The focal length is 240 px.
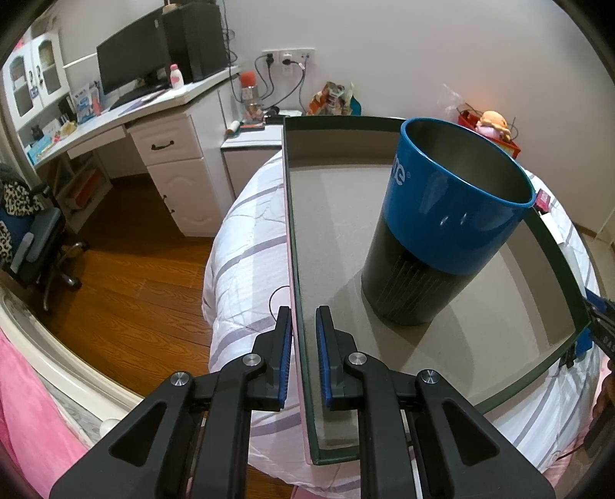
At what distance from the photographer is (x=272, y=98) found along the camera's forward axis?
0.994 m

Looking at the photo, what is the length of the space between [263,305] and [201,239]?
106.2 cm

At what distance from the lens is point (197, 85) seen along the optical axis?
23.80 inches

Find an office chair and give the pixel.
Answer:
[31,238]

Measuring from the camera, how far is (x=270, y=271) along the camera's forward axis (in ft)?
0.560

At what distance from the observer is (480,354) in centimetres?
12.3

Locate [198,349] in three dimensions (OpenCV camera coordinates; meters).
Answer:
(-0.391, 0.367, 0.789)

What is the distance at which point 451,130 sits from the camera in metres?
0.092

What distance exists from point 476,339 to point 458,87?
1.239m

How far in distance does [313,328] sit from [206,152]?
2.730 feet

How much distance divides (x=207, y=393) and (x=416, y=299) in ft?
0.349

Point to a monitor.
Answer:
(133, 52)

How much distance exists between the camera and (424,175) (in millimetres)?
70

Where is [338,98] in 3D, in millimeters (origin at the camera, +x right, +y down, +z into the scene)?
(165, -678, 873)

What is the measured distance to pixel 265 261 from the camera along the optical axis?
17.7cm

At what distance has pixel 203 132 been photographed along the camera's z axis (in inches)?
28.33

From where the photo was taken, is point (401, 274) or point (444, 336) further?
point (444, 336)

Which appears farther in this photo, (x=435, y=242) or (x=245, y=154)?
(x=245, y=154)

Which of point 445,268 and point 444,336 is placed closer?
point 445,268
